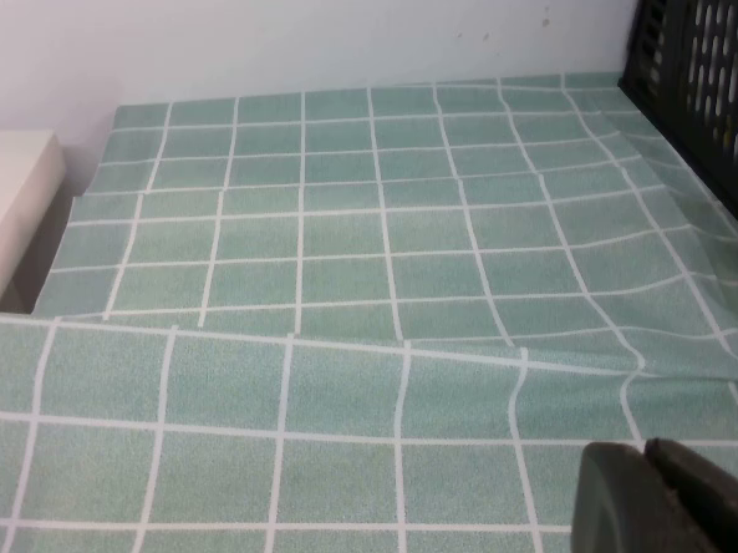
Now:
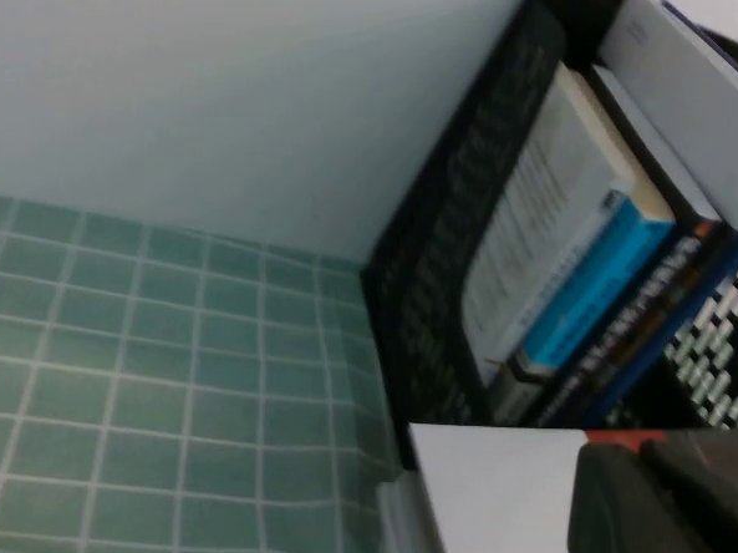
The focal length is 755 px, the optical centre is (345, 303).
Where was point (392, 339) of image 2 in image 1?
[687, 123]
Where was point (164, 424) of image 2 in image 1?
[450, 242]
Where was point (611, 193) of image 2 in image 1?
out of view
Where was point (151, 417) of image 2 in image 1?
[433, 239]
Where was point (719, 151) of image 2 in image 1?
out of view
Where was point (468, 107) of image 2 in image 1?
out of view
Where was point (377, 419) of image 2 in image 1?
[700, 199]
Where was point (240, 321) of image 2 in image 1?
[499, 147]
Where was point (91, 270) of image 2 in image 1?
[328, 137]
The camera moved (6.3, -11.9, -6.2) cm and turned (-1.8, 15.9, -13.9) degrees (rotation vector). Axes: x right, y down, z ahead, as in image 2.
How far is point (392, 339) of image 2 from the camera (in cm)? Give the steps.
In image 1: (687, 123)
Lens distortion: small
Corrected for the turn = (687, 123) rotated by (1.8, -15.9, 13.9) degrees = (493, 171)
Disparity in y = 171 - 339 = -168 px
Pixels from centre = 171 - 303 = -132 px
Depth = (focal length * move down - pixels from centre * move ahead) / disparity = (755 * (-11.9) - (-132) * (-6.2)) / (-168) = (-8984.5 - 818.4) / (-168) = -9802.9 / (-168) = 58.4 cm
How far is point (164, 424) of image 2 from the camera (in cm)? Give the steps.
In image 1: (450, 242)
Lens distortion: small
Corrected for the turn = (450, 242) rotated by (1.8, -15.9, 13.9) degrees = (256, 220)
Disparity in y = 220 - 424 = -204 px
Pixels from centre = 220 - 303 = -83 px
Depth = (focal length * move down - pixels from centre * move ahead) / disparity = (755 * (-11.9) - (-83) * (-6.2)) / (-204) = (-8984.5 - 514.6) / (-204) = -9499.1 / (-204) = 46.6 cm
